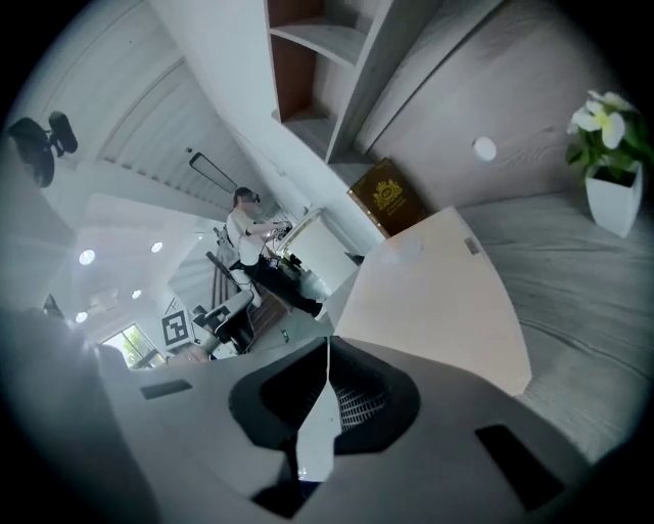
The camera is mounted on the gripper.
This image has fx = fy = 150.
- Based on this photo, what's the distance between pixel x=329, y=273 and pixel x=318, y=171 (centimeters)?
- 69.0 cm
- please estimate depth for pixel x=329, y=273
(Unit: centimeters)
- 112.3 cm
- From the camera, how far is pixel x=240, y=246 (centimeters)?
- 123.4 cm
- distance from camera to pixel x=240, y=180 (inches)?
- 108.0 in
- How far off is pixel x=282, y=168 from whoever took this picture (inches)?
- 51.8 in
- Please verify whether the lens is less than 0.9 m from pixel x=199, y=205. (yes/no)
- No
